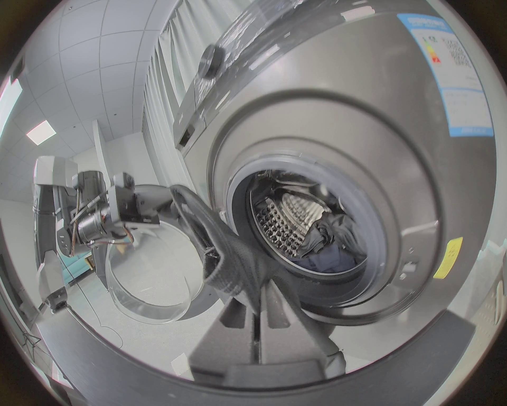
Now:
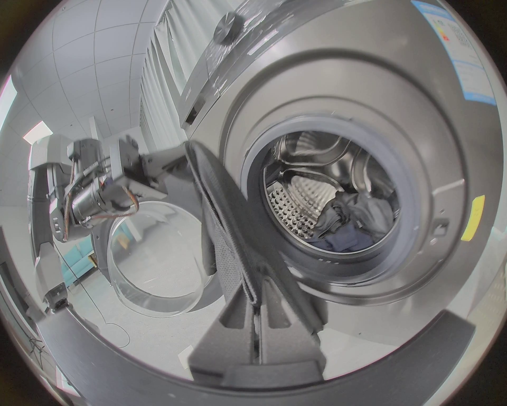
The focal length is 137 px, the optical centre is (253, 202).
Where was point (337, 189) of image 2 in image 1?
[324, 209]
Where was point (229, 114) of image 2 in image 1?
[214, 144]
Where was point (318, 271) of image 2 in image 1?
[298, 290]
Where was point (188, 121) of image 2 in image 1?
[181, 143]
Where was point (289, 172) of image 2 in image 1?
[280, 190]
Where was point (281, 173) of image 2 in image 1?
[272, 190]
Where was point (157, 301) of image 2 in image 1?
[150, 308]
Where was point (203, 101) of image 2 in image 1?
[193, 129]
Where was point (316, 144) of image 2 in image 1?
hidden
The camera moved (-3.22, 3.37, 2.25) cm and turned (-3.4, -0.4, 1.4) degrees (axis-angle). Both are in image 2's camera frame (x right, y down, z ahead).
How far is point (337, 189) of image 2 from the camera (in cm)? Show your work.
Same point in image 1: (324, 209)
Lens distortion: too large to triangulate
Depth by eye ≈ 41.7 cm
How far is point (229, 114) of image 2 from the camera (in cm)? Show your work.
Same point in image 1: (214, 144)
Lens distortion: too large to triangulate
Depth by eye ≈ 21.7 cm
